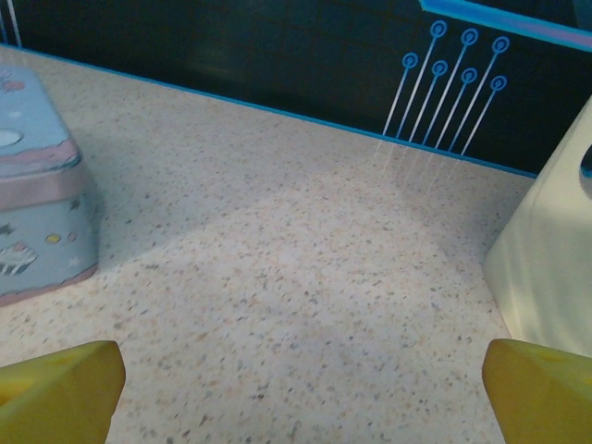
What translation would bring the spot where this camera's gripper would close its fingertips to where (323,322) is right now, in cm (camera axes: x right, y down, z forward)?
(1.4, 2.3, 12.2)

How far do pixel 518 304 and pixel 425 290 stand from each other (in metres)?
0.06

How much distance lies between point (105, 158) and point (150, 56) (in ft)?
0.79

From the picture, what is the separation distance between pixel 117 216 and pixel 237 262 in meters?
0.09

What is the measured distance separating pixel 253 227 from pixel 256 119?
0.639ft

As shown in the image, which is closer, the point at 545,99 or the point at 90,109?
the point at 90,109

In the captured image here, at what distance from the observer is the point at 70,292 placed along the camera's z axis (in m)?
0.20

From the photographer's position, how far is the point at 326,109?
483 mm

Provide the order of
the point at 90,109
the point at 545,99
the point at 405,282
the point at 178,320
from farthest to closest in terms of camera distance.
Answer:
the point at 545,99
the point at 90,109
the point at 405,282
the point at 178,320

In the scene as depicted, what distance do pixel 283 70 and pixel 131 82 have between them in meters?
0.19

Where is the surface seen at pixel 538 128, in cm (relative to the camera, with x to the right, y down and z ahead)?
(30.7, -12.4, 45.6)

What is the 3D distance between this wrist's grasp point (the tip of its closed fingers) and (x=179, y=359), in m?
0.11

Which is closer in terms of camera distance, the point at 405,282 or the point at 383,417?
the point at 383,417

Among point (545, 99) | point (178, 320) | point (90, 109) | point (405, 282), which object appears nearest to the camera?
point (178, 320)

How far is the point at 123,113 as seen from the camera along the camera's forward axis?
369 mm

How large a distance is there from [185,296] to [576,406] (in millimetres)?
185

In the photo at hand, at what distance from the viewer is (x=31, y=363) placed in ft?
0.26

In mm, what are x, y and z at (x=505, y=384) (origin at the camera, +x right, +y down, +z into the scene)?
(49, 38, 85)

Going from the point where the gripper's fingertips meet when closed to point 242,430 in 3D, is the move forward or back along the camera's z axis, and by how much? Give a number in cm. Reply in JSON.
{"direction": "forward", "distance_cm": 6.7}

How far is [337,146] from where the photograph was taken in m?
0.41

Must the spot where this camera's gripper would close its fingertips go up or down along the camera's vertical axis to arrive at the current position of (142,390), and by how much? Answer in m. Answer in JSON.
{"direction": "down", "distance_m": 0.041}

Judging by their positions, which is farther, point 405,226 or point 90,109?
point 90,109

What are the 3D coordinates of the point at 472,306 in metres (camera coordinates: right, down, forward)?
(0.122, 0.056, 0.250)

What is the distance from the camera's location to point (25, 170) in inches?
6.05

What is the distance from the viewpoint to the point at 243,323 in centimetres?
20.3

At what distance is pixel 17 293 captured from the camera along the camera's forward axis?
0.602ft

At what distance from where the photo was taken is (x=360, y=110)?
1.565ft
